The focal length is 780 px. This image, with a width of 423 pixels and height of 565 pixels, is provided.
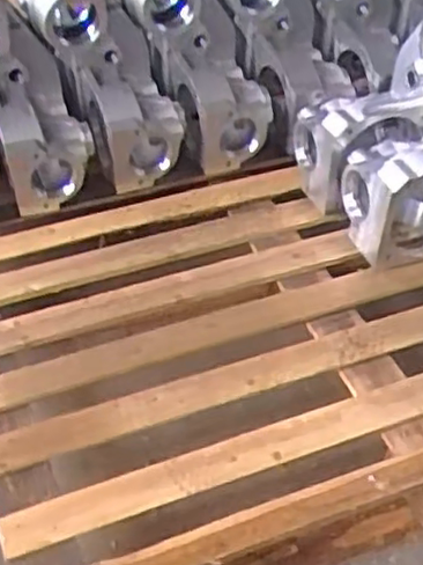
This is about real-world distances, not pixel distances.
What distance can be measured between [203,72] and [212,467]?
0.757m

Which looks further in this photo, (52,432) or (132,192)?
(132,192)

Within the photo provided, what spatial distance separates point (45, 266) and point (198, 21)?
0.511 metres

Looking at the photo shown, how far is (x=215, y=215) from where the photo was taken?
1.380 metres

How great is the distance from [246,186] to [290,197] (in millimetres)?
85

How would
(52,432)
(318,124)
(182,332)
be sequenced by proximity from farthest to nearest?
(318,124), (182,332), (52,432)

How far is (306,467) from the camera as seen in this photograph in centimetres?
114.8

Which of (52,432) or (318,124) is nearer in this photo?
(52,432)

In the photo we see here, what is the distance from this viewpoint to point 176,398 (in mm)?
1105

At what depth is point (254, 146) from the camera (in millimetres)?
1416

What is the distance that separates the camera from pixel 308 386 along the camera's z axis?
3.829ft

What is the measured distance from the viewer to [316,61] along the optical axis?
5.051 ft

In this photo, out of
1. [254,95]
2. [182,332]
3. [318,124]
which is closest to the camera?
[182,332]

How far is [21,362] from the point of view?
1.152 m

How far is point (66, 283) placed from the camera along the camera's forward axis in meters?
1.263

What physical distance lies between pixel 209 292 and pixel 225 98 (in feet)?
1.244

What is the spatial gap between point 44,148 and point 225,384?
0.490 meters

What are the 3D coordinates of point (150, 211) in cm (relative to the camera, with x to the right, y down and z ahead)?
(-10.6, -12.3, 138.3)

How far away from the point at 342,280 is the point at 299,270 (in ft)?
0.244

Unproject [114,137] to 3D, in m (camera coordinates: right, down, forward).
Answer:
(-0.163, -0.243, 1.345)

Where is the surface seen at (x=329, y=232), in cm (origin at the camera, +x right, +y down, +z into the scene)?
(20.3, -8.5, 135.3)

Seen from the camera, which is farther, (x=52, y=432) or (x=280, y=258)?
(x=280, y=258)

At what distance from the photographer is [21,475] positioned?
1002 millimetres
